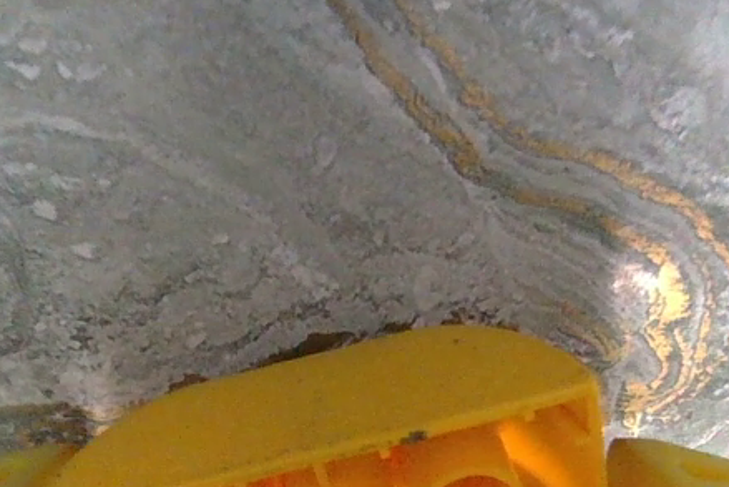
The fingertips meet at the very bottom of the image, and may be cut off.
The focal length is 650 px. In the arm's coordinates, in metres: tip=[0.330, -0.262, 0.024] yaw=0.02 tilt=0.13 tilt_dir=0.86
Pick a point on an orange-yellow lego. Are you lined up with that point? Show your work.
Orange-yellow lego: at (342, 416)
Going straight down, the gripper lands at: (342, 479)
Error right in the image ~ -0.001 m
Error up in the image ~ 0.020 m
Image right, in the arm's axes = (cos(yaw), sin(yaw)) = (cos(0.02), sin(0.02)) = (1.000, 0.020)
Image up, in the arm's axes = (-sin(yaw), cos(yaw)) = (-0.020, 1.000)
Move = error right * image right + error up * image up = -0.001 * (1.000, 0.020) + 0.020 * (-0.020, 1.000) = (-0.001, 0.020) m
Goal = tip + move = (0.330, -0.262) + (-0.001, 0.020) = (0.329, -0.242) m
Distance to move = sqrt((-0.001)**2 + 0.020**2) = 0.02002 m
Lined up (within 0.02 m)? 0.02002 >= 0.02, so no
